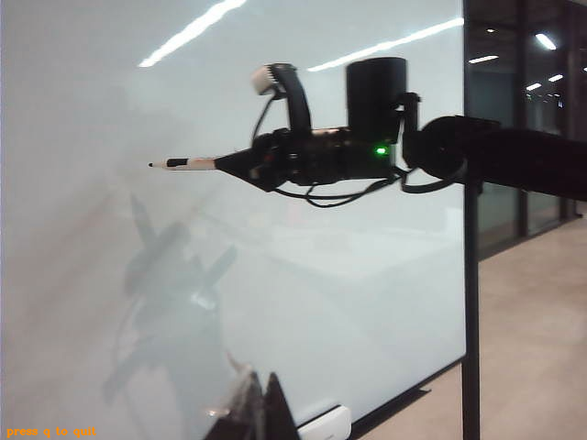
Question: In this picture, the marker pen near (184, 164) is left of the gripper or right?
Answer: Left

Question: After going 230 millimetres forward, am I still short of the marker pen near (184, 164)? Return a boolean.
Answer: True

